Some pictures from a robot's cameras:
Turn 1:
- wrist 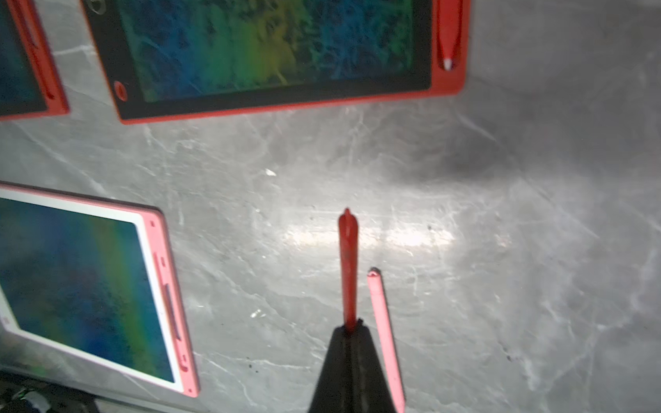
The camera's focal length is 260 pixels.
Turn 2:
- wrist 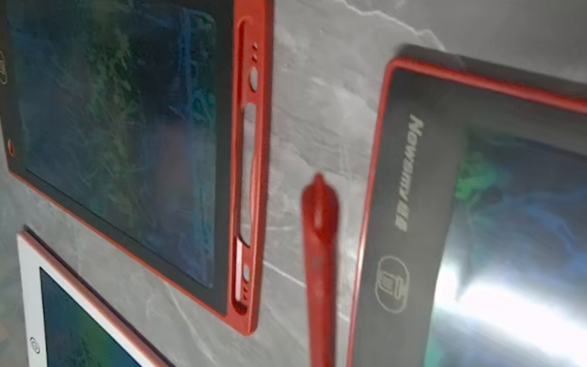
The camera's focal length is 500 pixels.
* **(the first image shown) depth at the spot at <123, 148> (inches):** 8
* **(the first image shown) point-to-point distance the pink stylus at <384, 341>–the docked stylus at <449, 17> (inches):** 7
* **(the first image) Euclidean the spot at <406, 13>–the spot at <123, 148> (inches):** 8
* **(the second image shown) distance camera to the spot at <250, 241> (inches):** 8
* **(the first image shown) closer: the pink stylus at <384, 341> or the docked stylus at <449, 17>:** docked stylus
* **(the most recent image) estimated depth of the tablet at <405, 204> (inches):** 6
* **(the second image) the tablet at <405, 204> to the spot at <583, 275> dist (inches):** 2
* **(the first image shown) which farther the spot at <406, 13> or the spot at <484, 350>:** spot at <484, 350>
